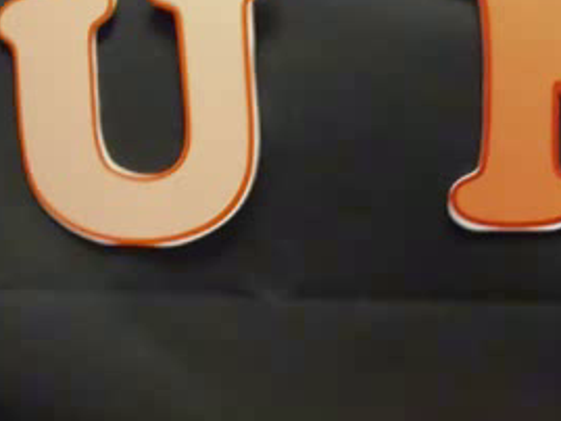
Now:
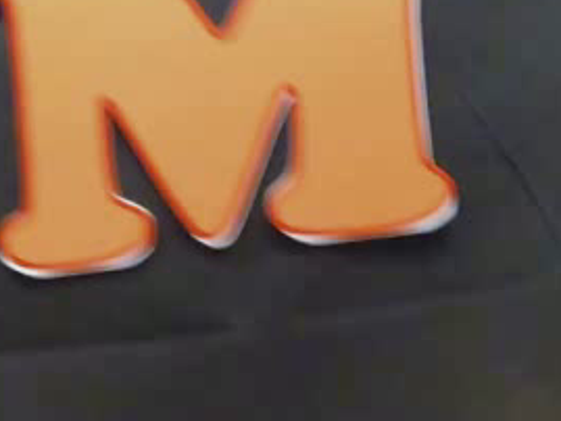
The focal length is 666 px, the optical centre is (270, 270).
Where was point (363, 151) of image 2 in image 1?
out of view
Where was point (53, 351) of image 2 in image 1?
[469, 302]
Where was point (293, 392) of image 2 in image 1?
out of view
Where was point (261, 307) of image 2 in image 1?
out of view
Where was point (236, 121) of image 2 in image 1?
out of view
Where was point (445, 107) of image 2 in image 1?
out of view
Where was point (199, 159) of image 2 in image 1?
out of view
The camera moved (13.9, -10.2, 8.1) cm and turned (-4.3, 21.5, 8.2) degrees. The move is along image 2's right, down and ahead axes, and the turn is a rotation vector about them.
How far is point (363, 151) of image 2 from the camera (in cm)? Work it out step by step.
In image 1: out of view, so can't triangulate
Depth by eye ≈ 50.8 cm
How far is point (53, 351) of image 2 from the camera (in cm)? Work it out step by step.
In image 1: (469, 302)
Lens distortion: too large to triangulate
Depth by eye ≈ 55.1 cm
